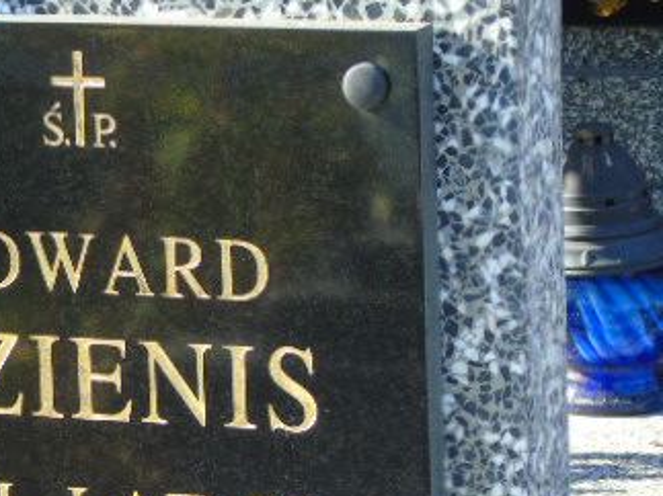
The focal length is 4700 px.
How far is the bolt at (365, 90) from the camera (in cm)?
253.3
